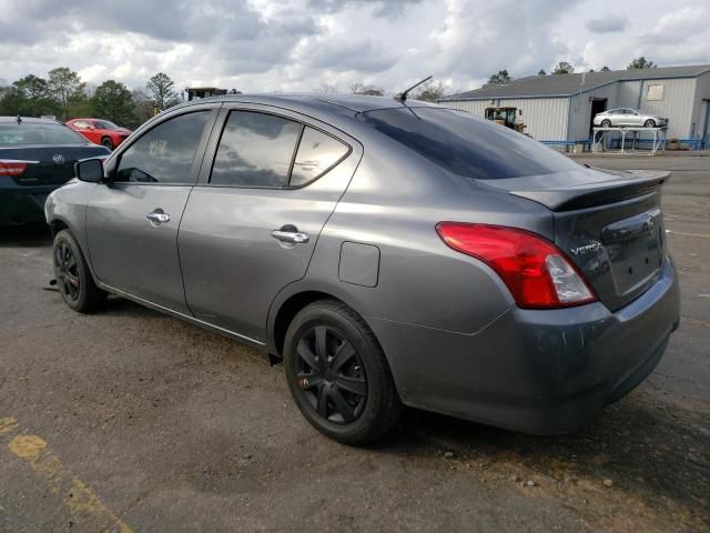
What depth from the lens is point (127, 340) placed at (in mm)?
4184

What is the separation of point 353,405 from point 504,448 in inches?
28.9

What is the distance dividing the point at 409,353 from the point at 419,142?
3.20 ft

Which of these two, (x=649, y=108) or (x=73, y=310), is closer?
(x=73, y=310)

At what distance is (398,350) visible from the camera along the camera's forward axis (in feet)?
8.08

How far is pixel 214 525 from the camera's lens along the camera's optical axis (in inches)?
89.9

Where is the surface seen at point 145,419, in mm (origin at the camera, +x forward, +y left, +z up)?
(3088, 1074, -783)

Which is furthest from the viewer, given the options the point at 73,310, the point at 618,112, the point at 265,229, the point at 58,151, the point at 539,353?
the point at 618,112

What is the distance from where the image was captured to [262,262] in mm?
2959

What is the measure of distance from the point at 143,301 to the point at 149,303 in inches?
2.7

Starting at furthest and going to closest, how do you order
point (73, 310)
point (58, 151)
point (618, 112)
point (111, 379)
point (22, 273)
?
1. point (618, 112)
2. point (58, 151)
3. point (22, 273)
4. point (73, 310)
5. point (111, 379)

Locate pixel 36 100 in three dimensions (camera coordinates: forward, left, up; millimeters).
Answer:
(64688, 34319, 17846)

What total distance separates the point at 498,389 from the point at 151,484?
150 centimetres

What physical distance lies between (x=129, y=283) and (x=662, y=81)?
45647mm

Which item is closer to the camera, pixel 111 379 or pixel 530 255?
pixel 530 255

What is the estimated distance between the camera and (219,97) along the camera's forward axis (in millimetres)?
3594

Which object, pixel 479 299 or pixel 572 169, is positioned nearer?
pixel 479 299

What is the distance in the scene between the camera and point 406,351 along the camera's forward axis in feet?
8.00

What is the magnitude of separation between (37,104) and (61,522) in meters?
72.1

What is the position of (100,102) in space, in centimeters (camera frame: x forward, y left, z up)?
(6397, 2709, 1741)

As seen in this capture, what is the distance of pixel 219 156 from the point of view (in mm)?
3385

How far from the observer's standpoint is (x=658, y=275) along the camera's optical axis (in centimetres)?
281

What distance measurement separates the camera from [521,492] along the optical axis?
2.45 meters
